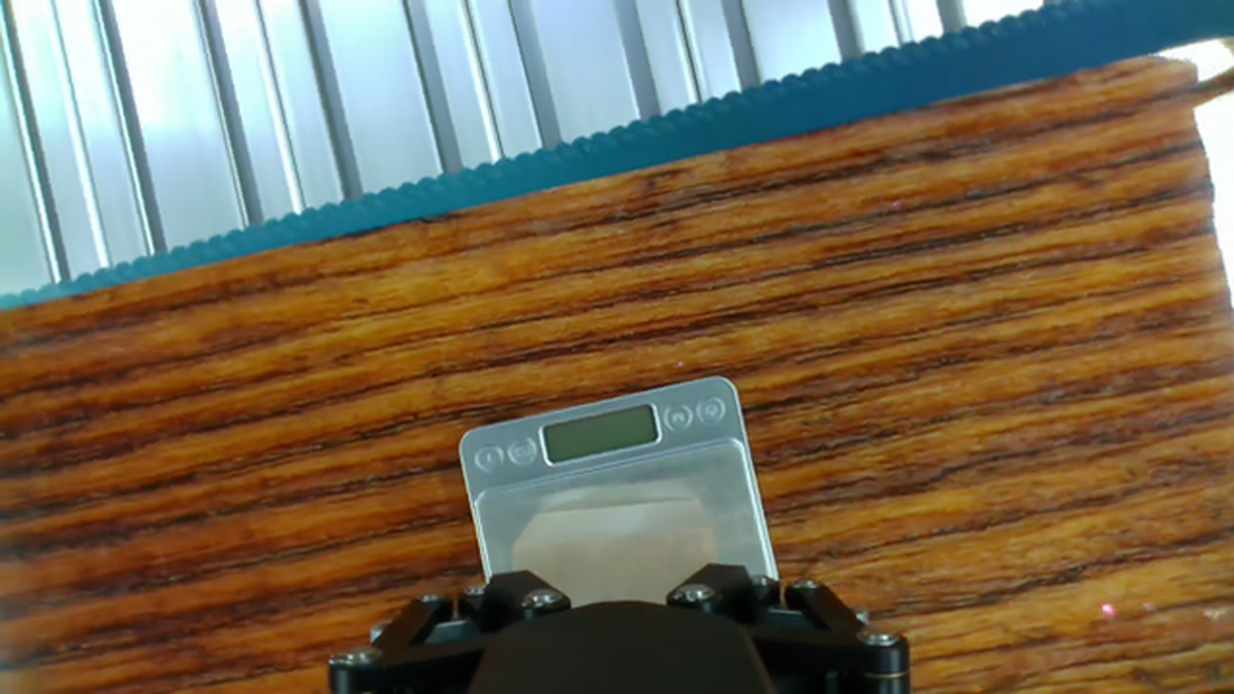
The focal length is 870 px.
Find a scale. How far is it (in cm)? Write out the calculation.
Location: (610, 482)
Endpoints: (479, 534), (752, 475)
Apparent size = sqrt((752 - 479)^2 + (534 - 475)^2) = 279 px
Physical size: about 10.3 cm
Depth = focal length * physical size / apparent size = 870 * 10.3 / 279 = 32.1 cm
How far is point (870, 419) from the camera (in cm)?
33.1
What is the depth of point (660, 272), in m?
0.33
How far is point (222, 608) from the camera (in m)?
0.34
